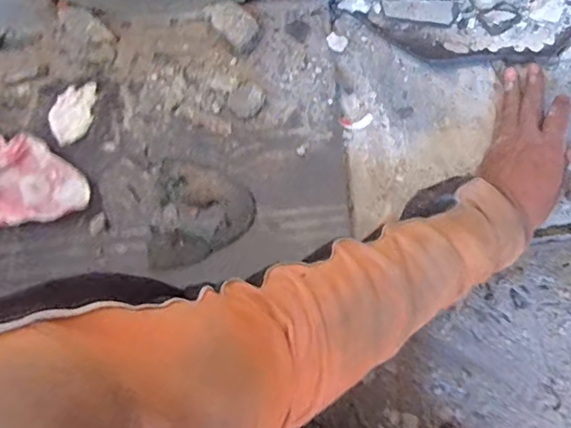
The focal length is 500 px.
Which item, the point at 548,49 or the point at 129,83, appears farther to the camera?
the point at 129,83

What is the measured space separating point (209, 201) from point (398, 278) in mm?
202

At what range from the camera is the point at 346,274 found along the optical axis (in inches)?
14.73

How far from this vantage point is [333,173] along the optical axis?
1.581 feet

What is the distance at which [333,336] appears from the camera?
0.35 meters

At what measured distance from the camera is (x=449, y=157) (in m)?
0.46

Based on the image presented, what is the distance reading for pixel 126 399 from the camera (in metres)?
0.20

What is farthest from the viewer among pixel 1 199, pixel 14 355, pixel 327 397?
pixel 1 199

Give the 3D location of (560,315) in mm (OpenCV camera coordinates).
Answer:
(325, 123, 562)

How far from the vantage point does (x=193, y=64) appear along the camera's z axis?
1.734ft

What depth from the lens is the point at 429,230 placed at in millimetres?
390

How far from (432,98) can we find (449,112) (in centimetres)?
2.3

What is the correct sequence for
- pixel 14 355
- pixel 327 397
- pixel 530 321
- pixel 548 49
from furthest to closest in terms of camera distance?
pixel 530 321 > pixel 548 49 > pixel 327 397 > pixel 14 355

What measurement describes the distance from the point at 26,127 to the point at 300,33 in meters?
0.28

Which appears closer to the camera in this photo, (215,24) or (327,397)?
(327,397)

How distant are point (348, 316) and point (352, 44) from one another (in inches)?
11.48

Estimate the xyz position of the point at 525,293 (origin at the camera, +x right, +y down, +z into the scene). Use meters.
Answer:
(0.291, 0.097, 0.578)

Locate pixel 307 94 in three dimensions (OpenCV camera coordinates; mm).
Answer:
(24, -121, 499)

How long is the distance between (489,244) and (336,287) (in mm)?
127

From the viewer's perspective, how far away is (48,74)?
1.818ft

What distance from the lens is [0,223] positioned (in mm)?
513

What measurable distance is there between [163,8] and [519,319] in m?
0.53

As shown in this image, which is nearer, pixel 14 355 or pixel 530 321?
pixel 14 355
